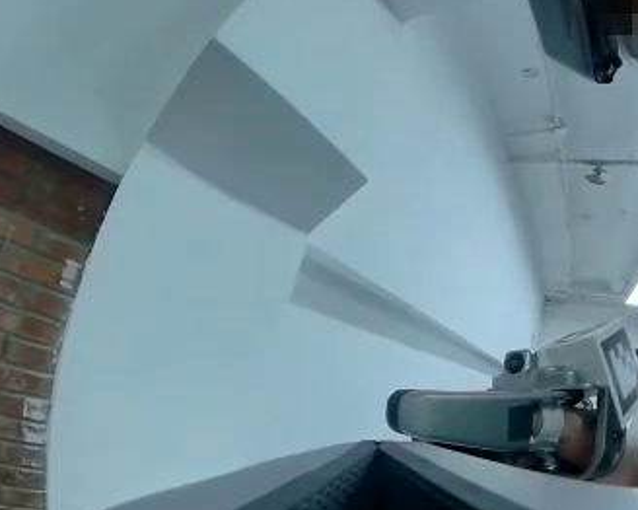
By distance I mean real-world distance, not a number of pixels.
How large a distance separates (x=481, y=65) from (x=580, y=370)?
1960 millimetres

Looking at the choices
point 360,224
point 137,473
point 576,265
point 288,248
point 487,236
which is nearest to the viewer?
point 137,473

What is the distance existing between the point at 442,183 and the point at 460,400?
112.2cm

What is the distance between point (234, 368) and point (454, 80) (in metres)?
1.479

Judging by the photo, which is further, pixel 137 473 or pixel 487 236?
pixel 487 236

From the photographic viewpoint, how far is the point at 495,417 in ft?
0.428

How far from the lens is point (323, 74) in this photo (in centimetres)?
46.3

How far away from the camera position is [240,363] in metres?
0.529

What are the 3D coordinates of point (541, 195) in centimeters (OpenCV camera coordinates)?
(191.4, -59.3, 213.6)

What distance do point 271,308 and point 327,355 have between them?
40.5cm

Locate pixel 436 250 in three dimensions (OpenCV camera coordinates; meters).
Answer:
(0.452, -0.027, 1.078)

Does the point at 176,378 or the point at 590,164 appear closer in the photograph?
the point at 176,378

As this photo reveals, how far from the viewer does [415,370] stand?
1248 millimetres

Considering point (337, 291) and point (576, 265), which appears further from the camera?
point (576, 265)

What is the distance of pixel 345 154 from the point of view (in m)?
0.526

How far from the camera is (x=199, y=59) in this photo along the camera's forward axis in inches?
14.23

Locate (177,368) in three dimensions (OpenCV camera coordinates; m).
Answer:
(-0.238, 0.179, 0.450)

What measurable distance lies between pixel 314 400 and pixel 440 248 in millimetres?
742

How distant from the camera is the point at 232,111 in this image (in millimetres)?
426

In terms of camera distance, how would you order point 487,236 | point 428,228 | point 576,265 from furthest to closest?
1. point 576,265
2. point 487,236
3. point 428,228

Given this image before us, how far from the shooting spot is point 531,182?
6.777 ft

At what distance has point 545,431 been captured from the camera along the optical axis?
0.416 feet

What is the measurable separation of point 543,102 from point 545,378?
2.050 metres
